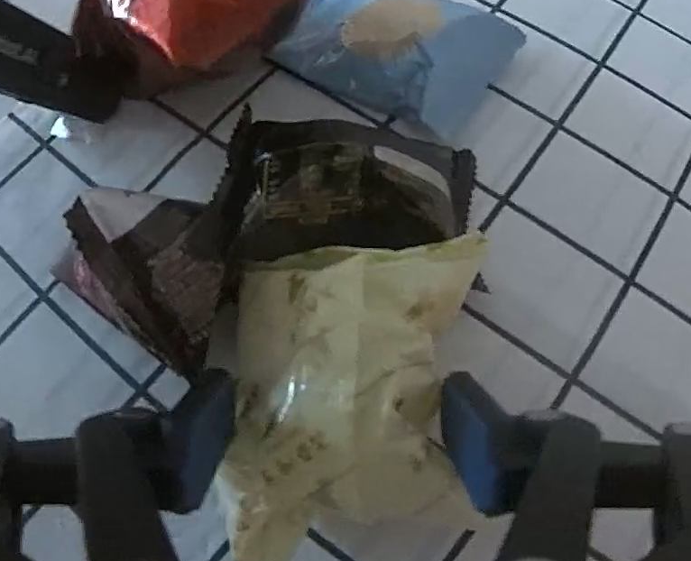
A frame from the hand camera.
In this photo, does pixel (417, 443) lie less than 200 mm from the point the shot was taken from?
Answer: yep
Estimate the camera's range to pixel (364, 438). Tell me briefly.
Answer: Estimated at 124 mm.
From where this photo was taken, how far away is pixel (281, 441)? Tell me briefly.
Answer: 128 mm from the camera.
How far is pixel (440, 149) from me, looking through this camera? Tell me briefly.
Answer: The camera is 203 mm from pixel (440, 149).
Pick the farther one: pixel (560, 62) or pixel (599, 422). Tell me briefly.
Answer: Farther: pixel (560, 62)
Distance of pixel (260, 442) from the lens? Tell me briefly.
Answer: Pixel (260, 442) sits about 130 mm away.
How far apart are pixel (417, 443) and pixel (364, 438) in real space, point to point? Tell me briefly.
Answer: That's roughly 10 mm.
